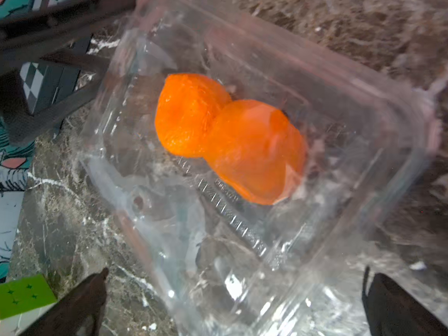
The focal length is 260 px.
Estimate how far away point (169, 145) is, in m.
0.165
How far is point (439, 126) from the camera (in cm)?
12.8
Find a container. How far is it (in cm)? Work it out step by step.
Pixel: (236, 260)
Endpoints: (174, 319), (302, 38)
Apparent size = √((302 − 174)² + (319 − 38)²) = 309 px
Real size ≈ 22.0 cm
Distance = focal length × real size / apparent size = 260 × 22.0 / 309 = 18.5 cm
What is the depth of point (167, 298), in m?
0.215
